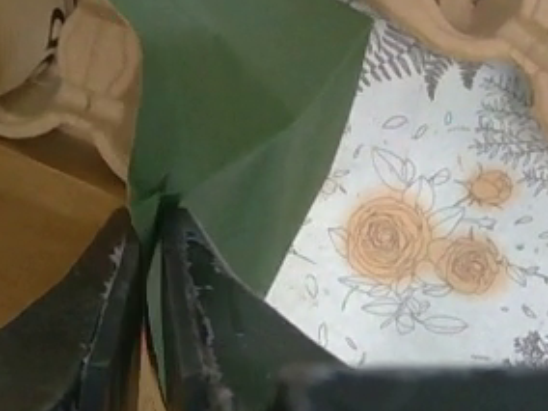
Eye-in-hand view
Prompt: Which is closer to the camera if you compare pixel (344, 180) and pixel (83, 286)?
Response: pixel (83, 286)

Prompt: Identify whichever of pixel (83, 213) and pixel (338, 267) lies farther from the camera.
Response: pixel (338, 267)

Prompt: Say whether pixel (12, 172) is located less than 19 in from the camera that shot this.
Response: yes

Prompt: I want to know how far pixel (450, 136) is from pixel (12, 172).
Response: 8.5 in

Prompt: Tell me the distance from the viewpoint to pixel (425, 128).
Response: 16.9 in

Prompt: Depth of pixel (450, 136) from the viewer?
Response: 16.9 in

